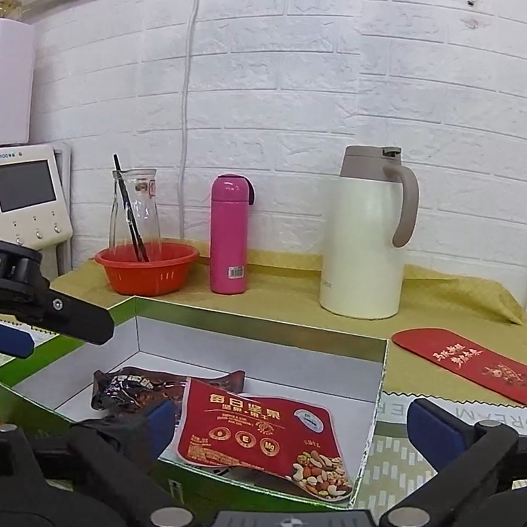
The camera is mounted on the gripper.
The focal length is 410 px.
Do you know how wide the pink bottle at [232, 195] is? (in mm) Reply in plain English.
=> To fit around the pink bottle at [232, 195], the fingers should spread 61 mm.
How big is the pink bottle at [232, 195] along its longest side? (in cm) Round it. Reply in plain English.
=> The physical length of the pink bottle at [232, 195] comes to roughly 20 cm.
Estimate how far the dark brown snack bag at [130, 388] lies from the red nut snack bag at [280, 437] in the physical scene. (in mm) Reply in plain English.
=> Taking depth into account, the red nut snack bag at [280, 437] and the dark brown snack bag at [130, 388] are 144 mm apart.
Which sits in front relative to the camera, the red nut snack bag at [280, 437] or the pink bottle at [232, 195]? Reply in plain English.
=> Between the red nut snack bag at [280, 437] and the pink bottle at [232, 195], the one more in the foreground is the red nut snack bag.
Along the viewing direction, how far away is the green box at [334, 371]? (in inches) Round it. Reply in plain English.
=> The distance between the lens and the green box at [334, 371] is 15 in.
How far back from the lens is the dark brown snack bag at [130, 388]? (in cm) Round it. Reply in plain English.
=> In camera coordinates, the dark brown snack bag at [130, 388] has a depth of 33 cm.
